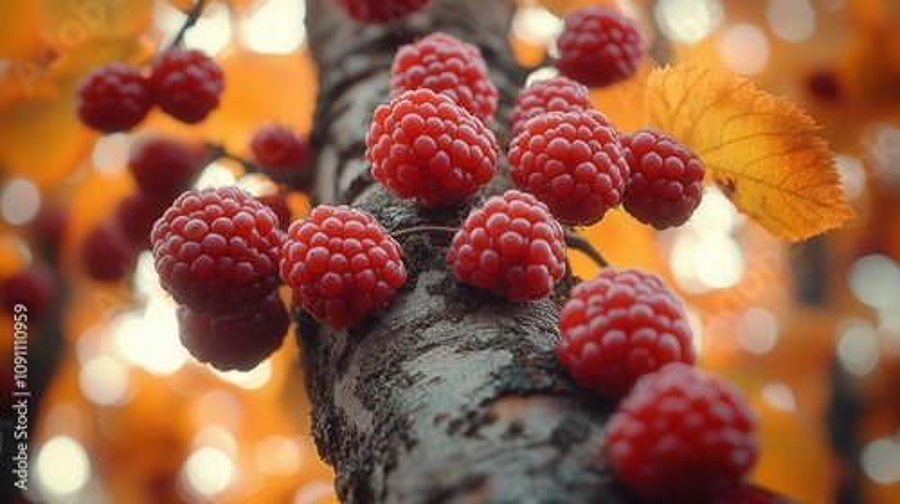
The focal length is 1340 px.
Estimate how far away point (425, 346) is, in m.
0.204
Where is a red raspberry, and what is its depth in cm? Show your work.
Pixel: (621, 330)
Endpoints: (557, 353), (683, 308)
Apparent size = sqrt((683 - 557)^2 + (353 - 308)^2) = 134 px
Actual size ≈ 1.9 cm
Depth = focal length * actual size / apparent size = 1340 * 1.9 / 134 = 19.0 cm
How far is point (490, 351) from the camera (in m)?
0.198
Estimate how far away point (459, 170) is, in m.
0.220
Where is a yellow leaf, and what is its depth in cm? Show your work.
Pixel: (751, 148)
Endpoints: (657, 69), (841, 222)
Apparent size = sqrt((841 - 657)^2 + (222 - 69)^2) = 239 px
Actual size ≈ 4.3 cm
Depth = focal length * actual size / apparent size = 1340 * 4.3 / 239 = 24.1 cm
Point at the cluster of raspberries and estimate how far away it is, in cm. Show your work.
Pixel: (222, 274)
Endpoints: (204, 189), (245, 369)
Apparent size = sqrt((245 - 204)^2 + (369 - 189)^2) = 185 px
Actual size ≈ 3.1 cm
Depth = focal length * actual size / apparent size = 1340 * 3.1 / 185 = 22.5 cm
